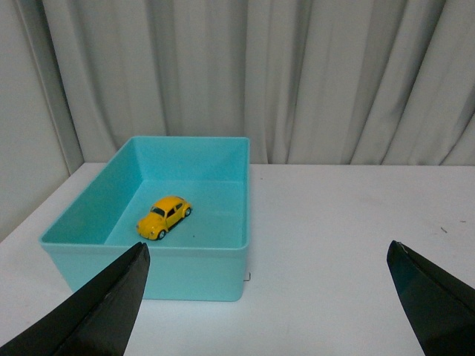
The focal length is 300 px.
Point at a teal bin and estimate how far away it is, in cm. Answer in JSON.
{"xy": [137, 176], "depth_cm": 59.6}
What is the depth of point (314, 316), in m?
0.363
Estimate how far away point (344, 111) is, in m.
0.601
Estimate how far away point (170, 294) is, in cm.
36.9
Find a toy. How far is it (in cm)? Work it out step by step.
Pixel: (171, 209)
Edge pixels: (142, 236), (183, 198)
Apparent size = sqrt((183 - 142)^2 + (236 - 198)^2) = 56 px
Physical size ≈ 8.7 cm
Distance from the camera = focal length * physical size / apparent size = 300 * 8.7 / 56 = 46.6 cm
